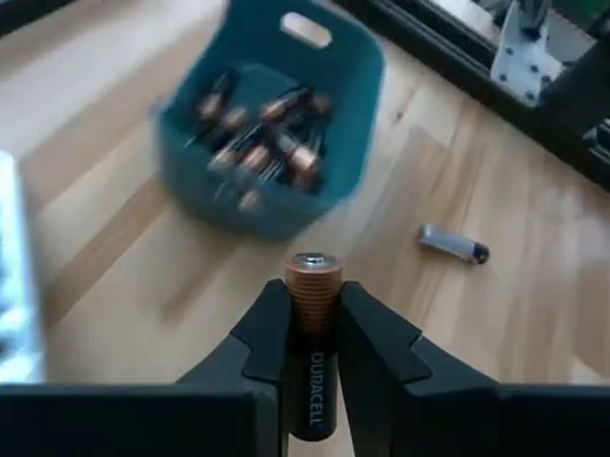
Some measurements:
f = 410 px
Given the surface at (581, 262) and the surface at (531, 50), the farther one from the lens is the surface at (531, 50).
The surface at (353, 405) lies at roughly 3.3 inches from the camera.
In camera coordinates, the surface at (243, 72) has a depth of 11.7 inches.
The surface at (221, 371) lies at roughly 2.4 inches from the camera.
The estimated depth of the surface at (18, 71) from the camera is 9.2 inches.
The photo places the surface at (447, 297) at a depth of 11.0 inches.
